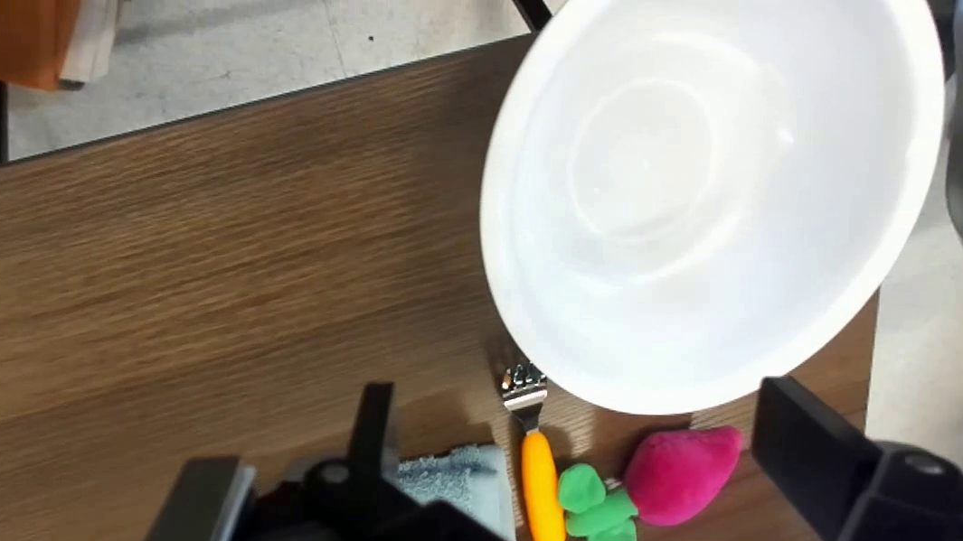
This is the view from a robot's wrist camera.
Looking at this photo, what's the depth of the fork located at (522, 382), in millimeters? The fork located at (522, 382) sits about 362 millimeters away.
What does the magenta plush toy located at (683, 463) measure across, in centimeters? 6.1 centimeters
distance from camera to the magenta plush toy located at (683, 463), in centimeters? Looks like 37.6 centimeters.
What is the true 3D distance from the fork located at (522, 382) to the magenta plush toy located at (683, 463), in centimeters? Around 10.5 centimeters, point to point.
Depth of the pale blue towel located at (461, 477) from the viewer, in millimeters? Maybe 365 millimeters.
